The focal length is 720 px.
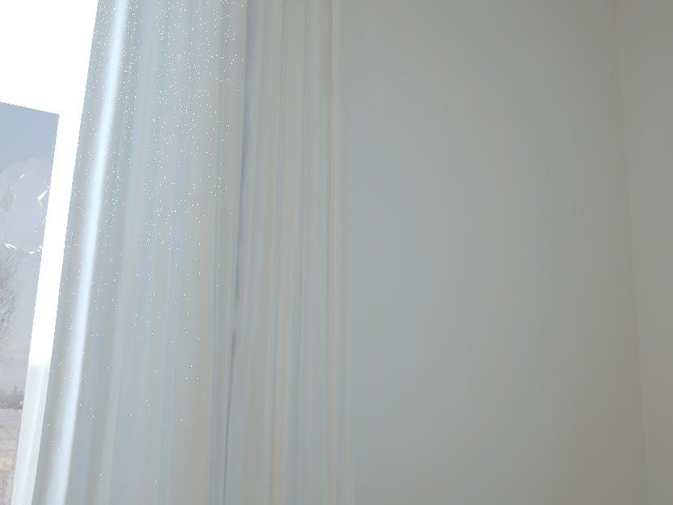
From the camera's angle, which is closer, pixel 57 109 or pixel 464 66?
pixel 57 109

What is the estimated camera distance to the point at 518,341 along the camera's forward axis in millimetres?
2397

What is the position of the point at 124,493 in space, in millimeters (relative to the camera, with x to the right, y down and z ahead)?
(-442, 502, 1531)

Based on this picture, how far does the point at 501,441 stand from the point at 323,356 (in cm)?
76

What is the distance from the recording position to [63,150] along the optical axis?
69.0 inches

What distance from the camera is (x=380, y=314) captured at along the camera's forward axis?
2.10 meters

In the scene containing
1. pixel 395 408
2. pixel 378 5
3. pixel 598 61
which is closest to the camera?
pixel 395 408

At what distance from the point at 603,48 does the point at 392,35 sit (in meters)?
1.12

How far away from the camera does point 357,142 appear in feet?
7.01

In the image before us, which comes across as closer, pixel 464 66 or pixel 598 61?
pixel 464 66

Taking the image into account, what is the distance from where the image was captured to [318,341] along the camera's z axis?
189cm

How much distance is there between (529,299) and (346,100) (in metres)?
0.95

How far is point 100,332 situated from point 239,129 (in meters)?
0.60

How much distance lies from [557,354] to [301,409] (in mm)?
1081

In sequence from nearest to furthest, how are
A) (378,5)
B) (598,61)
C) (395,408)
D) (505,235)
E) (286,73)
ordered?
(286,73)
(395,408)
(378,5)
(505,235)
(598,61)

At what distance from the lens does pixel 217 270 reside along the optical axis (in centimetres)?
172

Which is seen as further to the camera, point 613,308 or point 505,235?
point 613,308

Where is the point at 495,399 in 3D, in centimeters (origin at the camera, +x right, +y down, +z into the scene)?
(51, 47, 230)

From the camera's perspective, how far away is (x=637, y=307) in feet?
9.08

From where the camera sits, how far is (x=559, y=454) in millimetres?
2427

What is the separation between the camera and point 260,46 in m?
1.90

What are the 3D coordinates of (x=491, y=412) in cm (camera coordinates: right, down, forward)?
(49, 50, 229)

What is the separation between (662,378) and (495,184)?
0.98 metres
